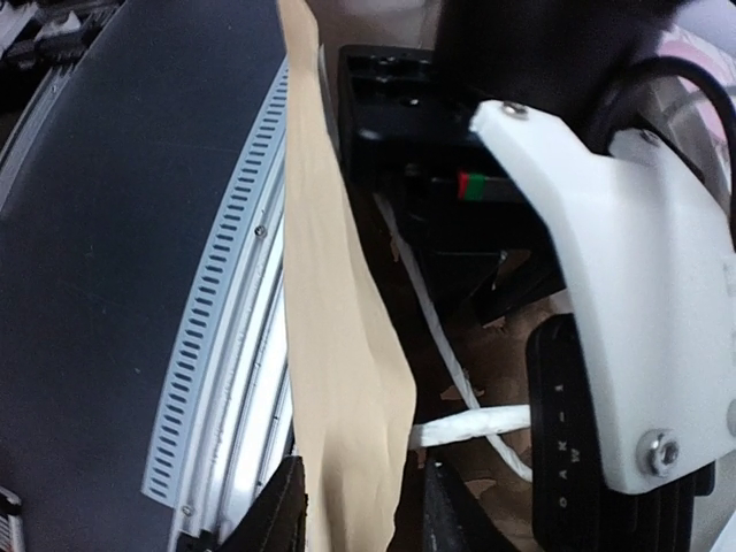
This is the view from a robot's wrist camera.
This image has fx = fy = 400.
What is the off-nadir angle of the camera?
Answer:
15°
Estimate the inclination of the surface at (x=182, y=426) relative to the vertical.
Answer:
89°
